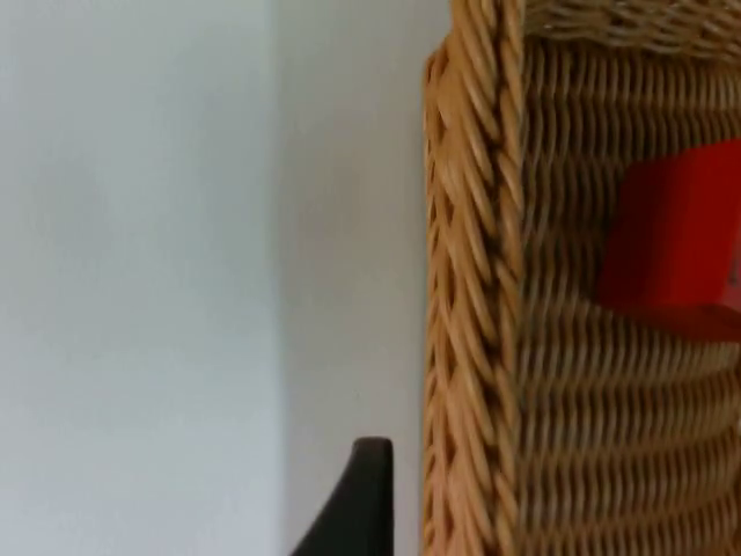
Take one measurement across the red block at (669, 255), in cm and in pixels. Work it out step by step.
Physical span ~ 5.5 cm
Edges: (669, 158), (669, 329)
Span in the image = 329 - 158 = 171 px
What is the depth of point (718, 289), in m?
0.186
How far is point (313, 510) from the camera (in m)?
0.213
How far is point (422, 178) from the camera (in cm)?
22.1
